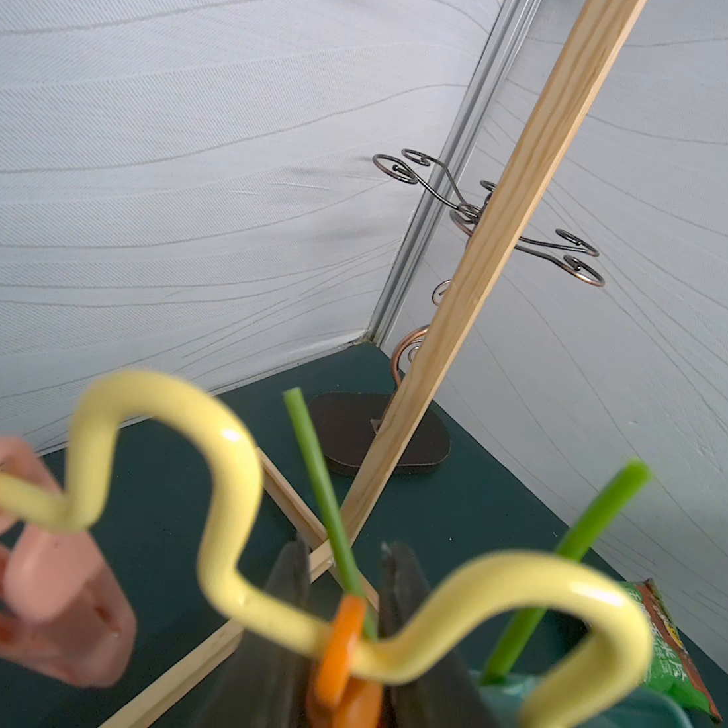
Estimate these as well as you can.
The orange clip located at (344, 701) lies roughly 3.1 centimeters from the fingertips.
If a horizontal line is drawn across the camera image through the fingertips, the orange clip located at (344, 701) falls below it.
